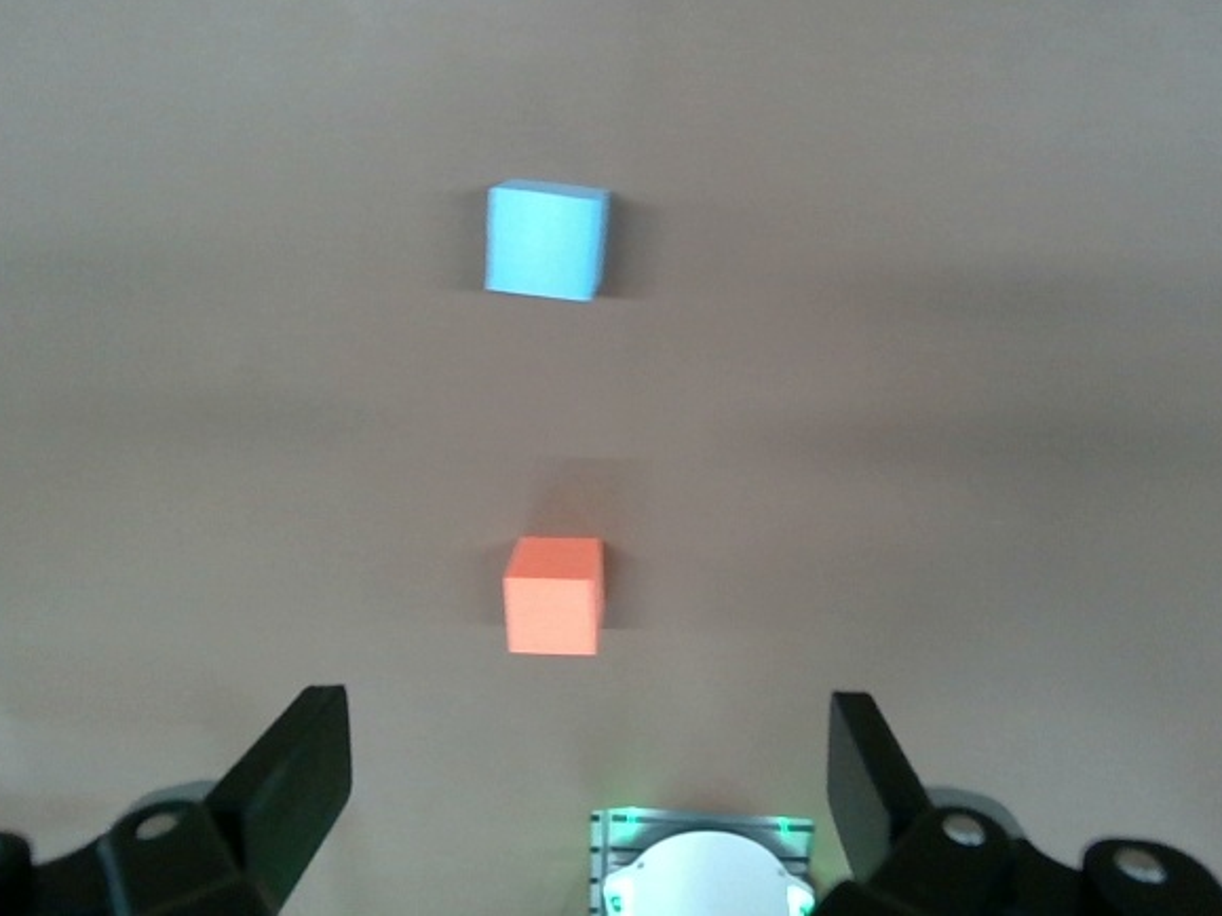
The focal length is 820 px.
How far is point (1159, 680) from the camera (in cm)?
64.4
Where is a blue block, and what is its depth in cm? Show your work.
Pixel: (545, 229)
Edge pixels: (489, 234), (604, 246)
Apparent span = √((604 − 489)² + (246 − 234)²) = 116 px
Actual span ≈ 6.8 cm
Distance = focal length × actual span / apparent span = 820 × 6.8 / 116 = 48.1 cm
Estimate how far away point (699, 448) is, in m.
0.585
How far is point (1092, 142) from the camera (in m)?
0.502
